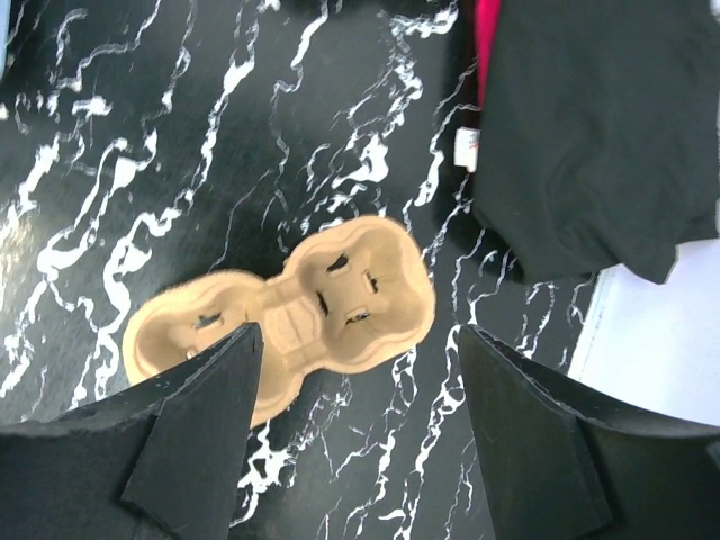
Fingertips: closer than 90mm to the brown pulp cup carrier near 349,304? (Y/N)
N
